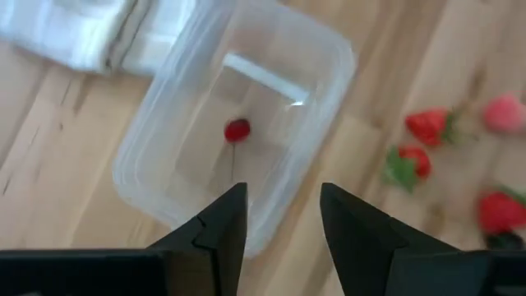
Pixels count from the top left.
How much up or down, in tool terms, separates the jaws' aim from the white folded towel seen at (74,33)? The white folded towel seen at (74,33) is 7.2 centimetres up.
What's the lateral misalignment of the white folded towel seen at (74,33) relative to the jaws? Just about 16.7 centimetres left.
Determine if the end effector, advanced 6 centimetres along its pointing direction, would still be short of the tupperware seen at (260,152). Yes
The white folded towel seen at (74,33) — how far ahead of the fingertips along the approach axis? Still 13.9 centimetres.
Determine the left-right offset of the tupperware seen at (260,152) from the fingertips. 1.5 centimetres left.
